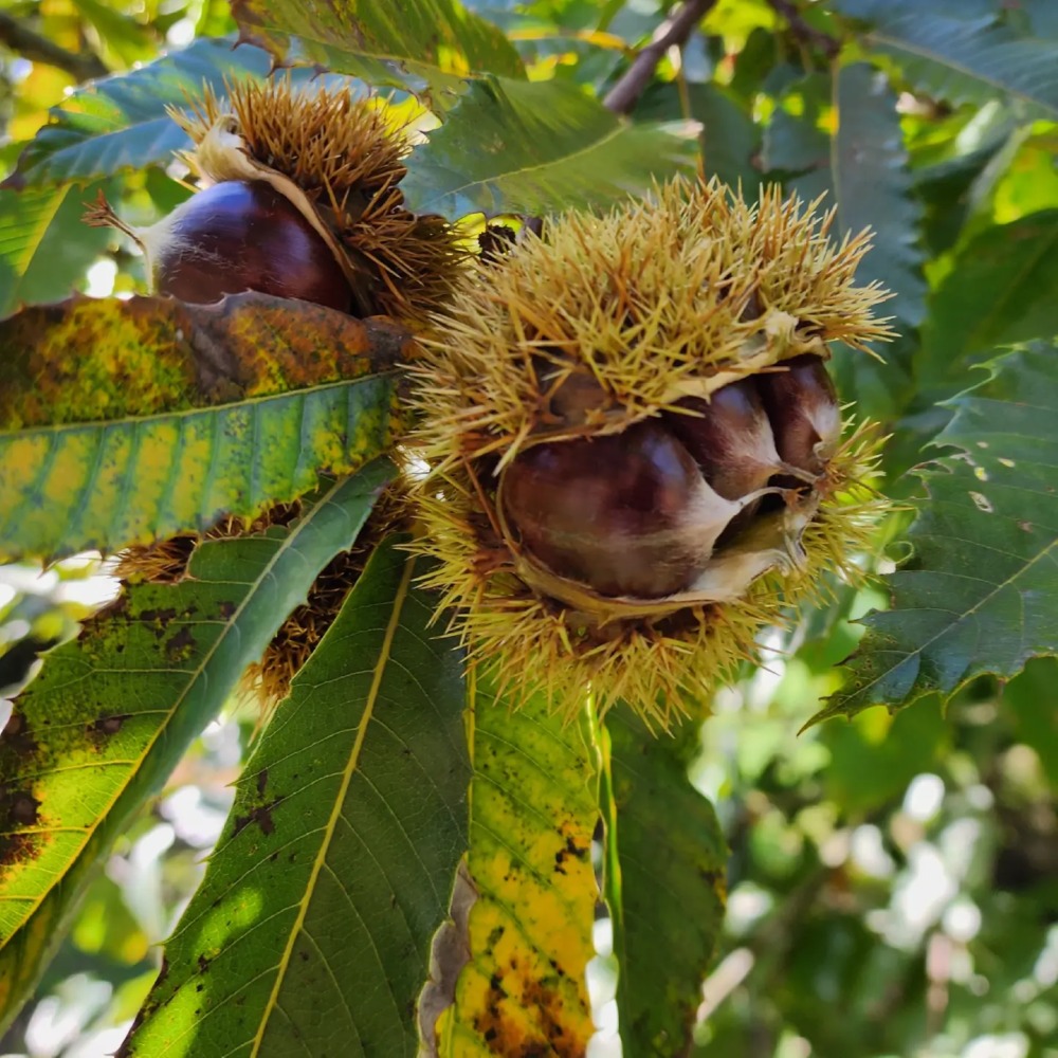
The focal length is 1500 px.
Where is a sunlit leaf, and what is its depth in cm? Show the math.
Location: (526, 888)
Opposite edges: (520, 1053), (535, 704)
Apparent size = √((535 - 520)² + (1053 - 704)²) = 349 px
Real size ≈ 5.9 cm
Depth = focal length × real size / apparent size = 1500 × 5.9 / 349 = 25.4 cm
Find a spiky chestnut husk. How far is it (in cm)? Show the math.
Location: (610, 381)
Opposite edges: (517, 698), (767, 190)
Apparent size = √((767 - 517)² + (698 - 190)²) = 566 px
Real size ≈ 8.3 cm
Depth = focal length × real size / apparent size = 1500 × 8.3 / 566 = 22.0 cm
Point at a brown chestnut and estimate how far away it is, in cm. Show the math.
Location: (235, 248)
Opposite edges: (85, 218), (343, 271)
Apparent size = √((343 - 85)² + (271 - 218)²) = 263 px
Real size ≈ 4.3 cm
Depth = focal length × real size / apparent size = 1500 × 4.3 / 263 = 24.5 cm
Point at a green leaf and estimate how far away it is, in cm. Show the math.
Location: (891, 224)
Opposite edges: (862, 62), (891, 412)
Apparent size = √((891 - 862)² + (412 - 62)²) = 351 px
Real size ≈ 7.4 cm
Depth = focal length × real size / apparent size = 1500 × 7.4 / 351 = 31.6 cm
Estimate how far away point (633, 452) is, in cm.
21.1
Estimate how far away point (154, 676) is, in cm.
22.2
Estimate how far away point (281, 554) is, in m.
0.225
